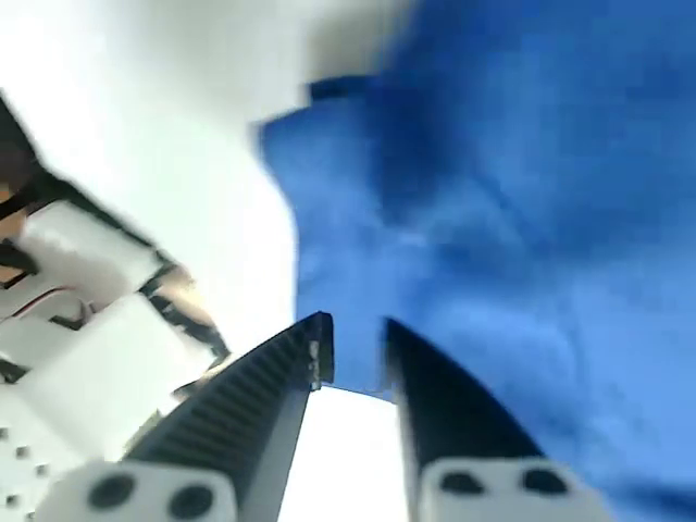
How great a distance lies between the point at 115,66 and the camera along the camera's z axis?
150 millimetres

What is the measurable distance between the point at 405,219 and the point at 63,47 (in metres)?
0.12

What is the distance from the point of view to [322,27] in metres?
0.11

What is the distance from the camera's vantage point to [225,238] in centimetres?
17.5

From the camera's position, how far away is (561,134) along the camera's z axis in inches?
3.98

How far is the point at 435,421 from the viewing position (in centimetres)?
9.1

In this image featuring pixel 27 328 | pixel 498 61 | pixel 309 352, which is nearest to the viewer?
pixel 498 61

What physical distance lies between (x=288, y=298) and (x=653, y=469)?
125 mm

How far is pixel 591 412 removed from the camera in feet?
0.46

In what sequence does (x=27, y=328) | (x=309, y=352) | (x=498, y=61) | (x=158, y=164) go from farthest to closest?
(x=27, y=328)
(x=158, y=164)
(x=309, y=352)
(x=498, y=61)

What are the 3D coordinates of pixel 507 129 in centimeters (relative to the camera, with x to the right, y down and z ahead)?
(3.2, -2.8, 10.6)

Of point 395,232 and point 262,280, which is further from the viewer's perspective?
point 262,280

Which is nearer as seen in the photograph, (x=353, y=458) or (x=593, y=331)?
(x=593, y=331)

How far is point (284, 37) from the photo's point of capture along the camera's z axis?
0.389ft

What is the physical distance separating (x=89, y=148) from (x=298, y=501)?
0.22 meters

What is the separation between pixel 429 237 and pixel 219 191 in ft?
0.24

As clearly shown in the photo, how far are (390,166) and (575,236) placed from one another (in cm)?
4.6

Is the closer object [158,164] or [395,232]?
[395,232]

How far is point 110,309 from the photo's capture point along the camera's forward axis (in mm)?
207

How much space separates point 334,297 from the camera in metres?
0.16

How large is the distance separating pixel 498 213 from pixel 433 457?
6.1 cm

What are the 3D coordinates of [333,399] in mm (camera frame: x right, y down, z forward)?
(-10, 58, 205)

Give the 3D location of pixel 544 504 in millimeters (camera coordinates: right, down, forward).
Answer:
(26, 34, 69)
